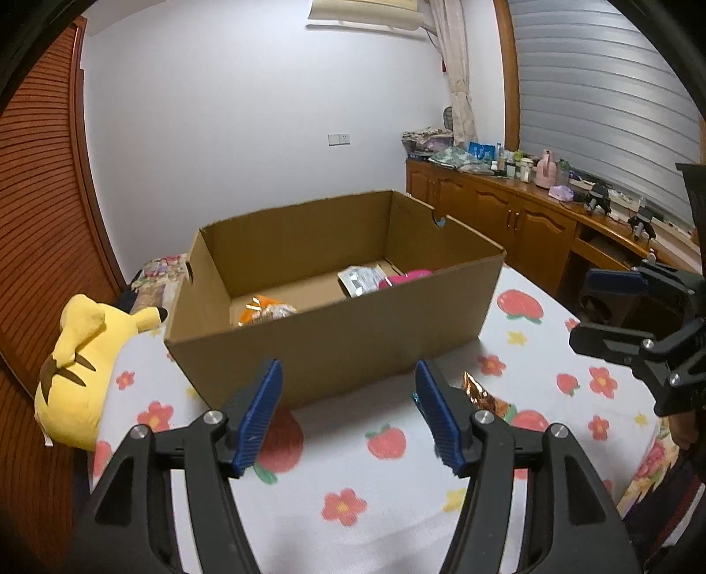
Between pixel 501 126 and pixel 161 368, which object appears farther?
pixel 501 126

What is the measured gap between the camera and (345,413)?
0.783 feet

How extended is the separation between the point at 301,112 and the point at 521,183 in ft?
5.092

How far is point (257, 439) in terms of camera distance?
7.7 centimetres

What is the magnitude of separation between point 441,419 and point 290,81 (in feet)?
6.888

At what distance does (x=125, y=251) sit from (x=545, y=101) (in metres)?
3.219

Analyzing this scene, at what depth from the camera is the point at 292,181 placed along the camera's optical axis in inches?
73.80

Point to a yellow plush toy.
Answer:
(84,363)

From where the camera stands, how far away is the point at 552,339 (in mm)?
287

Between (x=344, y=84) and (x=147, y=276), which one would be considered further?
(x=344, y=84)

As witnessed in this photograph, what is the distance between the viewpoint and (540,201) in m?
1.050

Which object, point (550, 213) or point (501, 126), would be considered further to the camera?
point (501, 126)

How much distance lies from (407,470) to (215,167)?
2.009 m

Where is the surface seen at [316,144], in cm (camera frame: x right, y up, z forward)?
(-25.7, 110.0, 178.3)

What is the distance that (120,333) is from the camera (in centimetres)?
46.2

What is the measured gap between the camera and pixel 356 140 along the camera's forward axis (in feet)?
6.117

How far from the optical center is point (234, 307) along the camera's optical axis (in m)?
0.372

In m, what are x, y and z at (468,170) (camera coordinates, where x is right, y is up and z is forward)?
(0.758, 0.790, 1.501)
